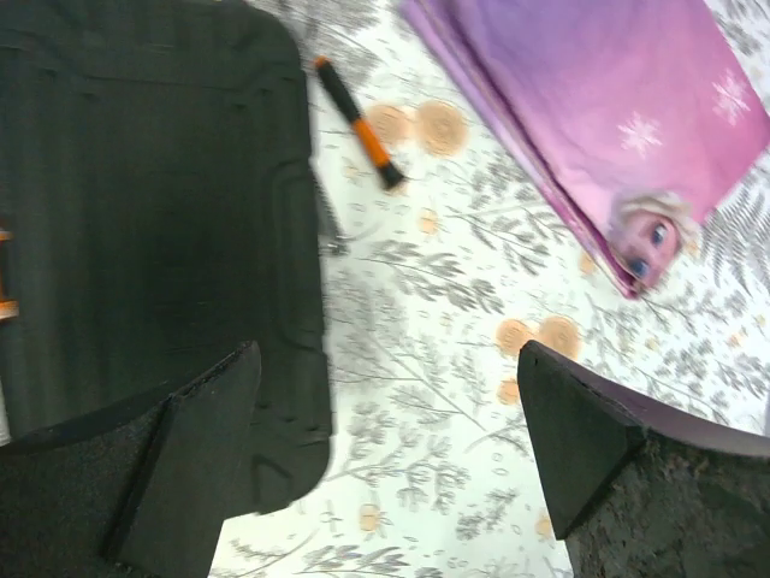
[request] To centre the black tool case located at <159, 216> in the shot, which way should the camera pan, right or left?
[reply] Left
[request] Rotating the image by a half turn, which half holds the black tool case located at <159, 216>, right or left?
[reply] Right
